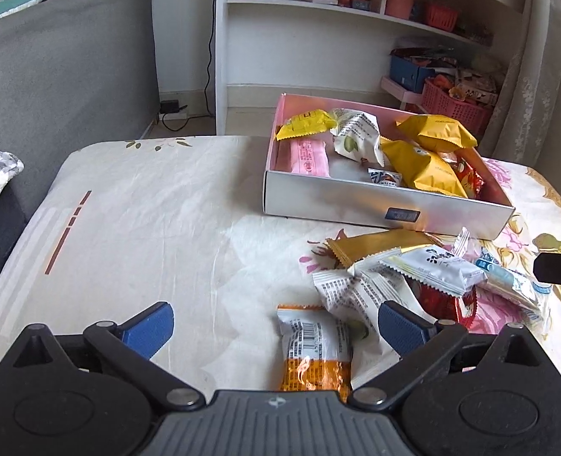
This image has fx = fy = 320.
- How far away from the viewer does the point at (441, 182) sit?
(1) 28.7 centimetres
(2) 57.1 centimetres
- (1)
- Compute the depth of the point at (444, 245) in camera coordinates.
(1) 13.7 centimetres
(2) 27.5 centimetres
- (2)
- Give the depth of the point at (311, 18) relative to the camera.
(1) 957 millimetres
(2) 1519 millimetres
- (1)
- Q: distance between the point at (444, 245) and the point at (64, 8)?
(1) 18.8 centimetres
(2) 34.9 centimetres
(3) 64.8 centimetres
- (3)
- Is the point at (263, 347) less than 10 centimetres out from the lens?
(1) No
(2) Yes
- (1)
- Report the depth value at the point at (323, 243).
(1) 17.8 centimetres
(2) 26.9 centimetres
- (2)
